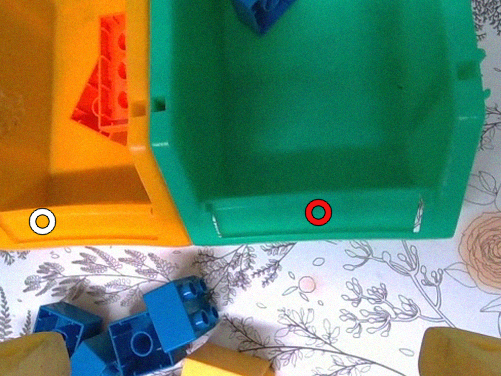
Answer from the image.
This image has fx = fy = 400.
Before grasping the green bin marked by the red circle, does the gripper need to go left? No.
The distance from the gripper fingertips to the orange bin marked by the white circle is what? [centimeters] 16.0
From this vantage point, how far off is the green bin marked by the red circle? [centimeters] 17.7
